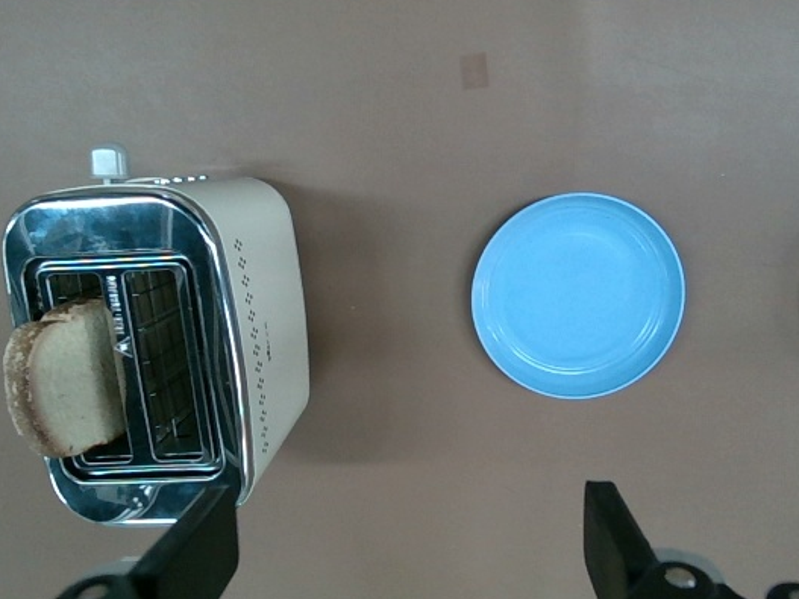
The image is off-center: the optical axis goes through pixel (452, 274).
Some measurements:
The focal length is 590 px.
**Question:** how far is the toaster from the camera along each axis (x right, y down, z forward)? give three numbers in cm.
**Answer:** (-17.2, -1.0, 38.5)

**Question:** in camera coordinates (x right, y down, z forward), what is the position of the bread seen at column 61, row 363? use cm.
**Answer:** (-25.4, 5.7, 37.9)

